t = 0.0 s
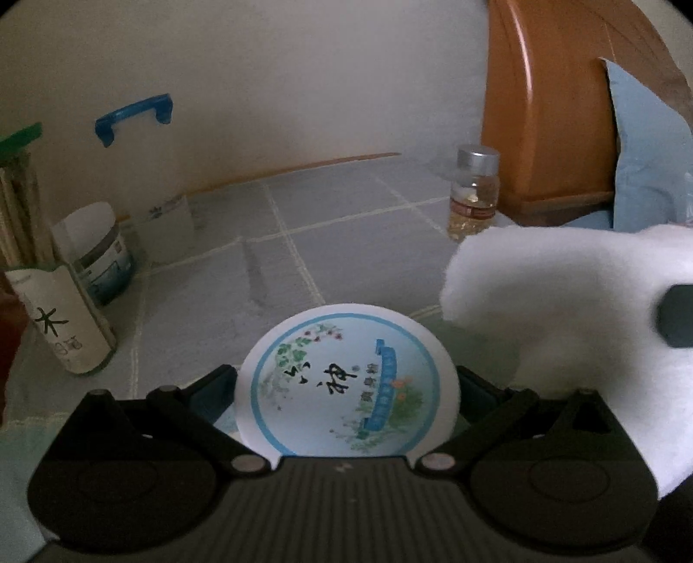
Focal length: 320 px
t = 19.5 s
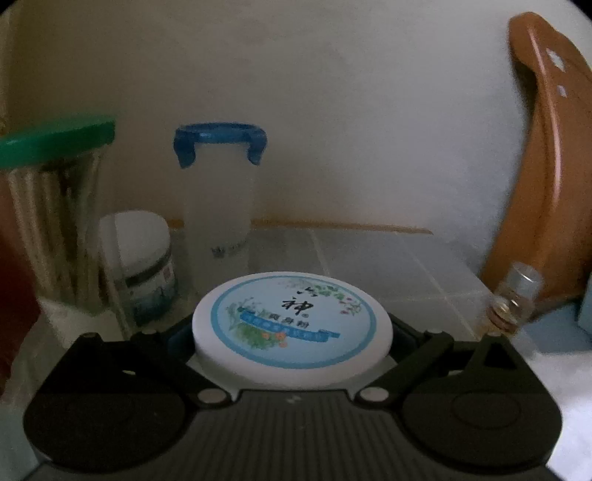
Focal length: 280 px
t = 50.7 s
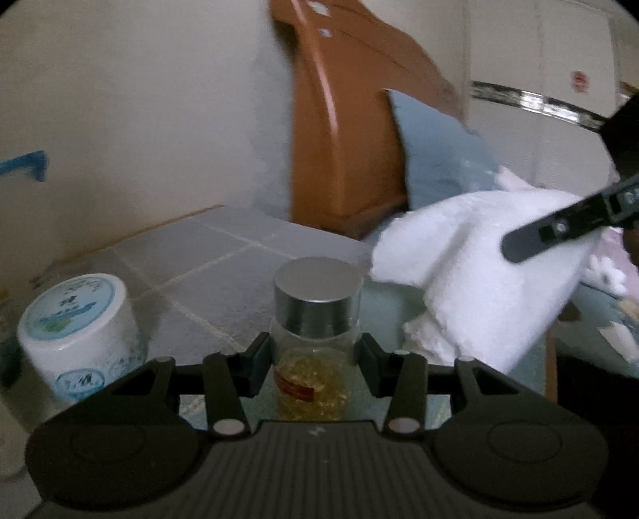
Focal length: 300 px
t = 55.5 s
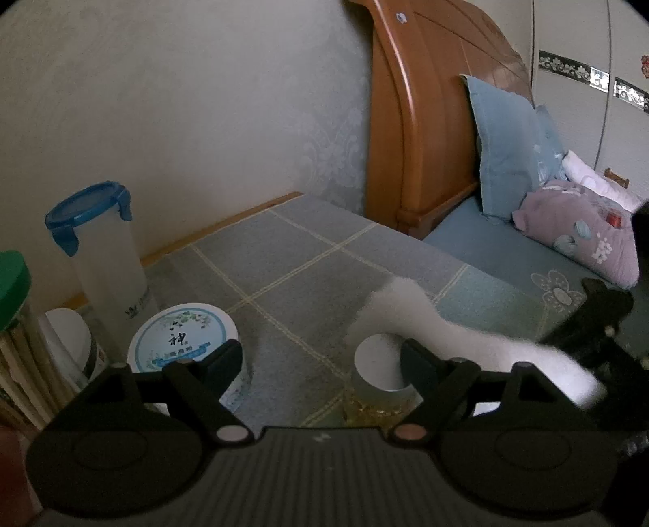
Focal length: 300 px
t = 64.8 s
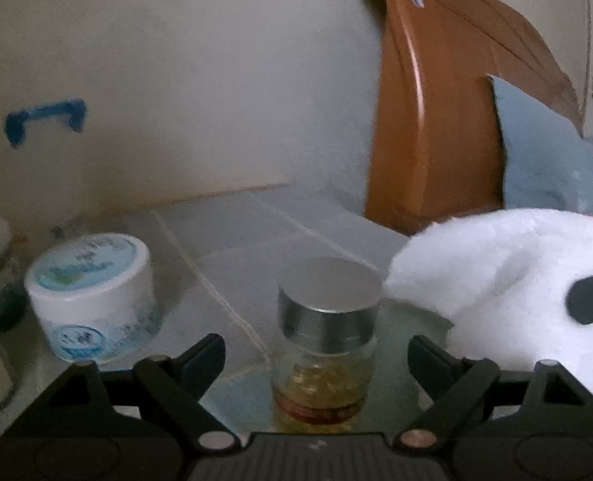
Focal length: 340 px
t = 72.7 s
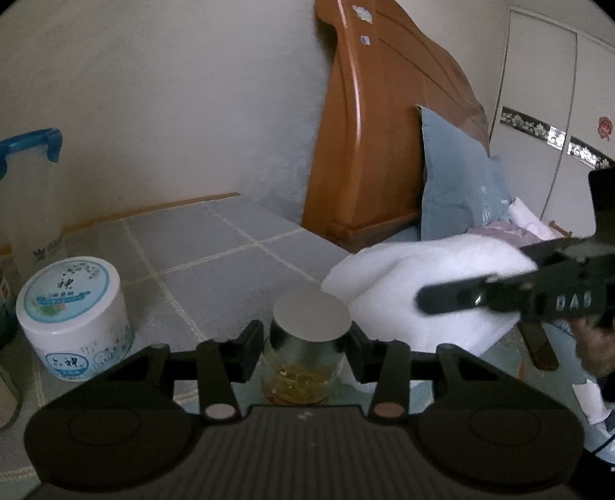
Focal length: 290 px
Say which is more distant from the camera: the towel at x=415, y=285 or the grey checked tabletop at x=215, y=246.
The grey checked tabletop
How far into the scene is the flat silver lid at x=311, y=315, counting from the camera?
Approximately 12 centimeters
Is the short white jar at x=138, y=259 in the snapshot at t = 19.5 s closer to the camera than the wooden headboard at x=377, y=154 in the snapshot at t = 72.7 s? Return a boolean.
True
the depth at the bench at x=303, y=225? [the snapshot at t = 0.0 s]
Approximately 33 centimeters
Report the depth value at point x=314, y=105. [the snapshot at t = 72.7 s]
Approximately 57 centimeters
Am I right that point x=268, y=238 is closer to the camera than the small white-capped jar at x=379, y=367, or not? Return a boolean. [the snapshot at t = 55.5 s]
False
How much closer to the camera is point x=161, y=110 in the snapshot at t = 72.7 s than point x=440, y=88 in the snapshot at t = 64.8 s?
13 centimeters
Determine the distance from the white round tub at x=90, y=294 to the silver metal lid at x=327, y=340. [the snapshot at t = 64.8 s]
Approximately 14 centimeters
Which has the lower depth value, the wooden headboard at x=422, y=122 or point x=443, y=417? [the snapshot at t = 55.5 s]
Point x=443, y=417
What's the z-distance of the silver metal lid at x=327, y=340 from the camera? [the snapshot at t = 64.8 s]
Approximately 11 centimeters
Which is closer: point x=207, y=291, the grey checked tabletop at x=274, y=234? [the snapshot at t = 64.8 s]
Point x=207, y=291
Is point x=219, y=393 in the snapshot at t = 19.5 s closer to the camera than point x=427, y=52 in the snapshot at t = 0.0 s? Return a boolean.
True
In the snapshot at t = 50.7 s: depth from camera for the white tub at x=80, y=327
Approximately 14 centimeters
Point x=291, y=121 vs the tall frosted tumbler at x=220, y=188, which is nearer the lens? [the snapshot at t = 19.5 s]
The tall frosted tumbler at x=220, y=188
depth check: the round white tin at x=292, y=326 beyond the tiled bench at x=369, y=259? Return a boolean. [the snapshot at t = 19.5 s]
False
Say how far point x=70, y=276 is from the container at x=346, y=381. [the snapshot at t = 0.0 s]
Approximately 20 centimeters
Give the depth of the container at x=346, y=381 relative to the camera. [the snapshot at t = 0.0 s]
Approximately 13 centimeters
